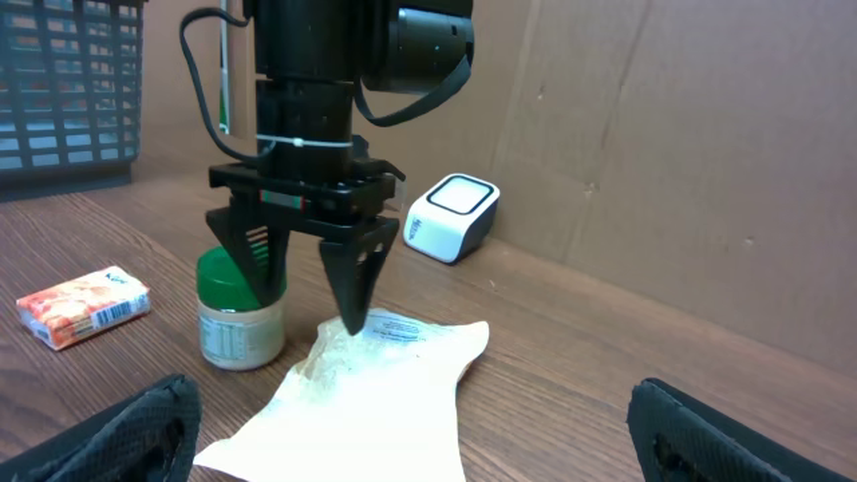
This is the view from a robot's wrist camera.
**Question:** Should a gripper that must stay clear of the white pouch avoid moving right from the green lid, as seen by the camera?
**Answer:** yes

**Question:** Which side of the green lid needs a block so the orange Kleenex tissue pack can't slide sideways into it, right or left, from the camera's view?
**Answer:** left

**Question:** Would pushing the white barcode scanner to the right, as seen from the camera, move it toward the orange Kleenex tissue pack?
**Answer:** no

**Question:** Which would a tape measure from the camera show a bigger reading for, the white barcode scanner or the white pouch?
**Answer:** the white barcode scanner

